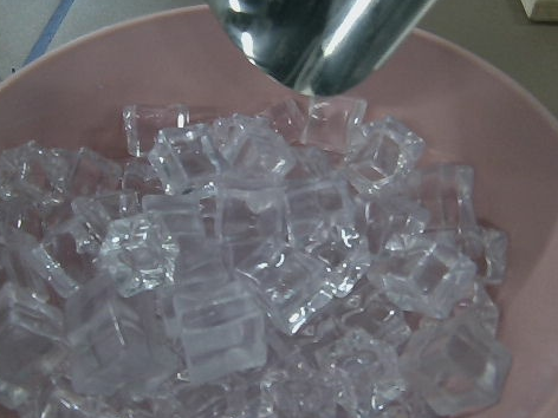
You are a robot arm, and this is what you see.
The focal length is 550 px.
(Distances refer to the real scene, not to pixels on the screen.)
<question>Tell me how far it is between the spot at (514, 221) and the spot at (102, 210).</question>
<answer>14.5 cm</answer>
<question>Please give distance of the spot at (175, 5) from the spot at (300, 278).</question>
<answer>30.3 cm</answer>
<question>What's the camera depth reading for the spot at (211, 273)?</question>
<answer>18.0 cm</answer>
<question>From the camera's point of view, is the spot at (300, 278) or the spot at (498, 5) farther away?</question>
<answer>The spot at (498, 5)</answer>
